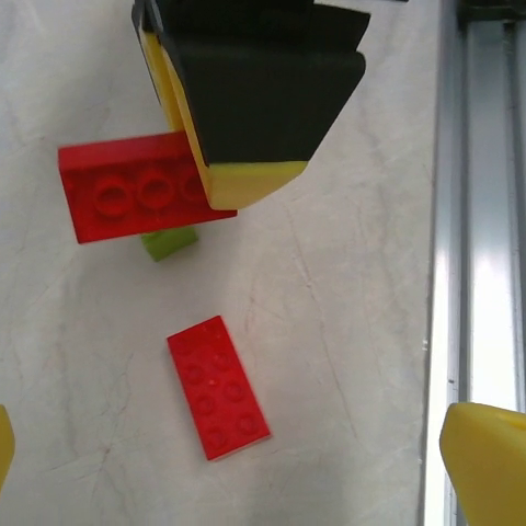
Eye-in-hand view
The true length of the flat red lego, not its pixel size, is 6.3cm.
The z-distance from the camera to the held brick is 15.6cm.
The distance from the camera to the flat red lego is 20.8cm.
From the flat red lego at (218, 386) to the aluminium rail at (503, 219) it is 18.3cm.
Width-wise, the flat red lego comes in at 3.1cm.
